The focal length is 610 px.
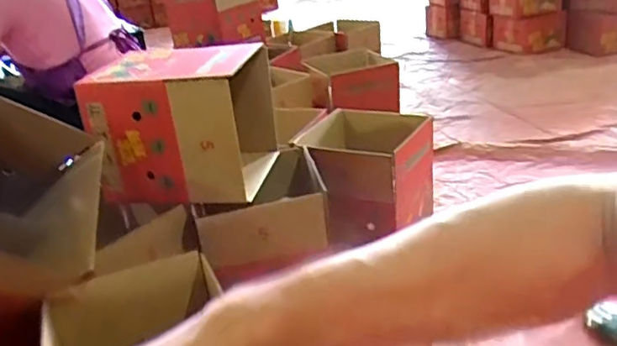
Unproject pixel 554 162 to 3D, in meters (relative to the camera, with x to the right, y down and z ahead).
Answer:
(0.859, -0.037, 2.132)

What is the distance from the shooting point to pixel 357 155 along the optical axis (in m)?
1.437

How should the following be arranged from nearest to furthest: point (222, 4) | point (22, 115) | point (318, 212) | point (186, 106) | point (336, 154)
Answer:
point (22, 115) < point (186, 106) < point (318, 212) < point (336, 154) < point (222, 4)

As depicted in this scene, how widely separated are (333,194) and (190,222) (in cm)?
40.7

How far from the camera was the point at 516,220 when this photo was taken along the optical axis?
0.352 metres

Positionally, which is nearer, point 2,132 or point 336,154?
point 2,132

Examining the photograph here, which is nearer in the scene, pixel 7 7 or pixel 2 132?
pixel 2 132

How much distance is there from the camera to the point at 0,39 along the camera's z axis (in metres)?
1.554

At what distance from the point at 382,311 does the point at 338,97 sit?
1980mm

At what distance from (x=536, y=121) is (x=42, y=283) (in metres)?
2.337

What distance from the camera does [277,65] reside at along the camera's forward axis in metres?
2.180

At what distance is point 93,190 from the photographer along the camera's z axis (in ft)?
3.412

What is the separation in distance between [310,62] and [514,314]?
6.899 feet

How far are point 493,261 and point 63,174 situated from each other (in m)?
0.907

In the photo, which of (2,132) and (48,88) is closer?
(2,132)

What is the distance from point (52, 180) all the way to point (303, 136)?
61.5cm

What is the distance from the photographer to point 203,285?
1.029 meters

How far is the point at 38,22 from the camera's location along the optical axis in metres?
1.558

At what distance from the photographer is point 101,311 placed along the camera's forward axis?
3.235ft

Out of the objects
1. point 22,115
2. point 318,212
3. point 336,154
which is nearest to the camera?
point 22,115

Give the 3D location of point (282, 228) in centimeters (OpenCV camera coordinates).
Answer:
(-5.3, 11.3, 125.4)

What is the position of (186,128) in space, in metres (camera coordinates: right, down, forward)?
(-0.229, -0.082, 1.141)

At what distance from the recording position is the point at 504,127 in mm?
2716
